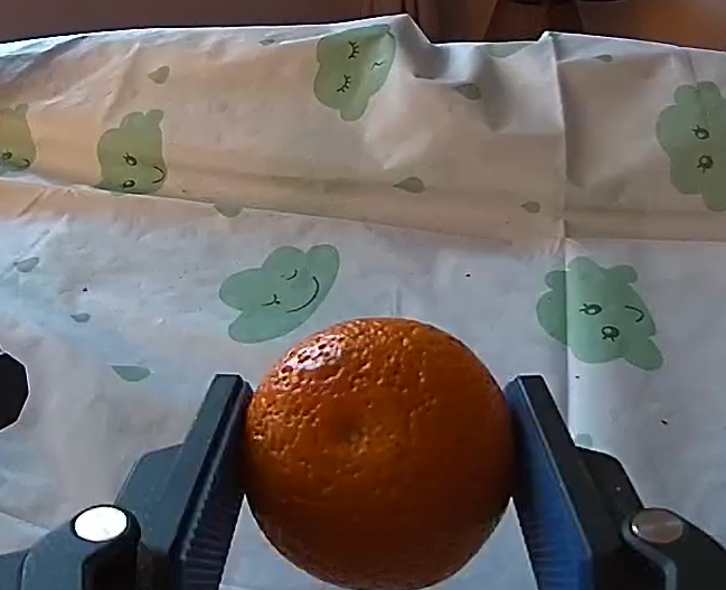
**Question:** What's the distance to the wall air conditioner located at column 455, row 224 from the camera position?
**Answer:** I don't see a wall air conditioner.

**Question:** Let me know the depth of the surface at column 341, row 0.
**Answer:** about 2136mm

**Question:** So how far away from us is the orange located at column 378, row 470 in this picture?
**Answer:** about 96mm

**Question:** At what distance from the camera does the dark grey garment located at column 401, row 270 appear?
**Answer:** There isn't a dark grey garment in this view.

